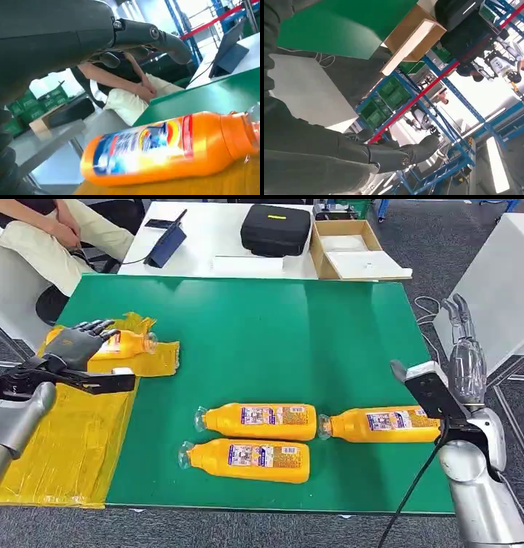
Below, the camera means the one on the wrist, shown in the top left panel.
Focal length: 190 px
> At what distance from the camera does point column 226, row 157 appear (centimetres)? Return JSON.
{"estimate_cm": 21.6}
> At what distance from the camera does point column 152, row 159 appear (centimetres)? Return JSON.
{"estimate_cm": 25.4}
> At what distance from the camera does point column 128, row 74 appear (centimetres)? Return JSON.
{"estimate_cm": 111.9}
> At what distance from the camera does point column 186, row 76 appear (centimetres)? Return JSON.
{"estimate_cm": 181.1}
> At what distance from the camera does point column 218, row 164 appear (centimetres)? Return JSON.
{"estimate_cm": 21.8}
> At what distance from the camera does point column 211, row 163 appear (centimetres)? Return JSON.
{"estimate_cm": 21.8}
